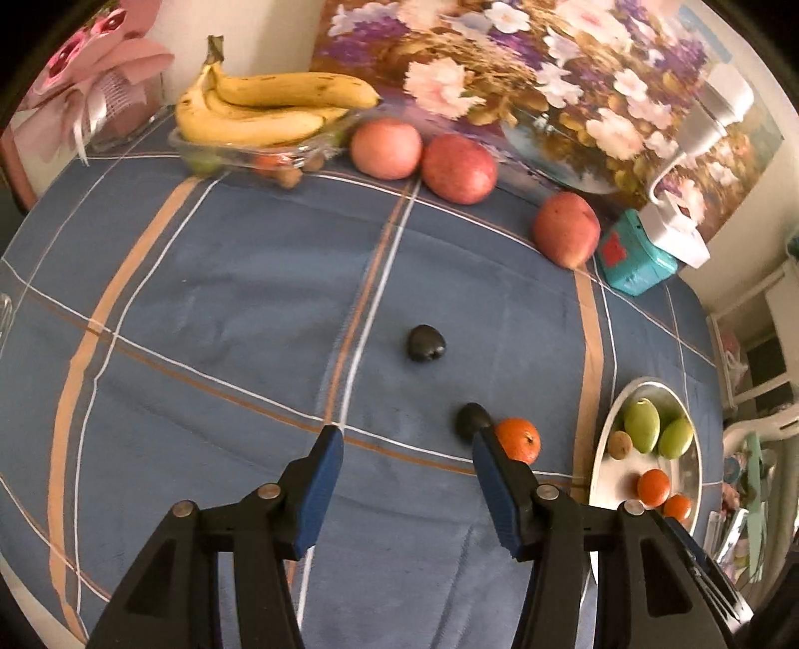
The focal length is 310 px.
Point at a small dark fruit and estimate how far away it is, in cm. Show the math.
Position in the image: (425, 343)
Opposite edges: (407, 343), (445, 343)
Size in the image = 445 - 407 = 38 px
True size ≈ 2.6 cm
Depth = focal length * true size / size in the image = 310 * 2.6 / 38 = 21.2 cm
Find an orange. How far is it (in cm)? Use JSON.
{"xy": [517, 436], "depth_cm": 18.2}
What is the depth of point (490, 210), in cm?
29.0
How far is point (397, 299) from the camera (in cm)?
22.4
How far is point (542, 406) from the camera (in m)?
0.22
